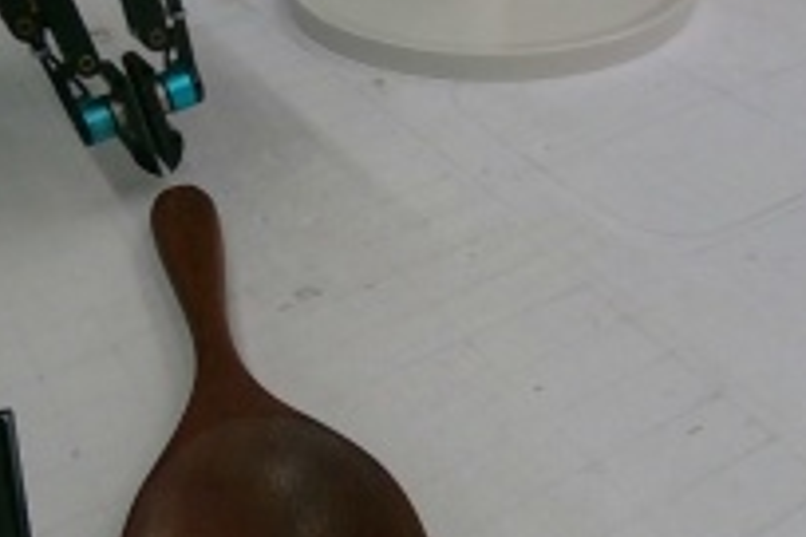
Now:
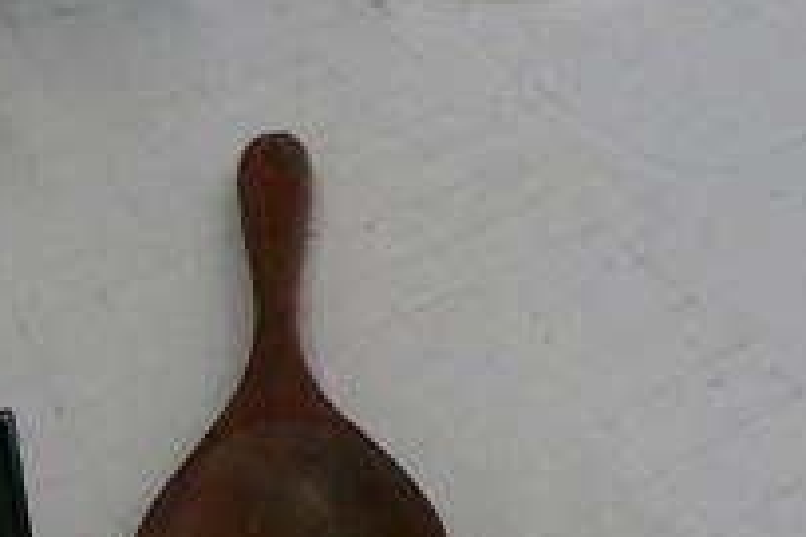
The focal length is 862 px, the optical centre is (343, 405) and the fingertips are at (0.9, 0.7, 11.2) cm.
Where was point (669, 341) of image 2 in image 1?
[651, 391]
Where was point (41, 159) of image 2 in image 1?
[59, 223]
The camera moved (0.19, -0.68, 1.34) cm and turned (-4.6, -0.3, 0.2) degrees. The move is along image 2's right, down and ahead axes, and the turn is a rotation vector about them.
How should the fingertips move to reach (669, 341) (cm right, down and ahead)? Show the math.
Same point in image 1: (651, 391)
Lens distortion: small
Corrected for the turn = (651, 391) rotated by (4.6, 0.3, -0.2) degrees = (657, 320)
Shift in y = 320 - 341 = -21 px
Pixels from centre = 320 - 405 = -85 px
Depth = (focal length * move down - pixels from centre * move ahead) / shift = (862 * (-0.68) - (-85) * 1.34) / (-21) = (-586.16 - (-113.9)) / (-21) = -472.26 / (-21) = 22.5 cm
Right of the camera = (x - centre x) * depth / focal length = (669 - 343) * 22.5 / 862 = 8.5 cm
Down from the camera = (y - centre y) * depth / focal length = (341 - 405) * 22.5 / 862 = -1.7 cm
From the fingertips = (right, down, depth) - fingertips = (8.5, -1.7, 22.5) - (0.9, 0.7, 11.2) = (7.6, -2.4, 11.3) cm
Between the fingers? no
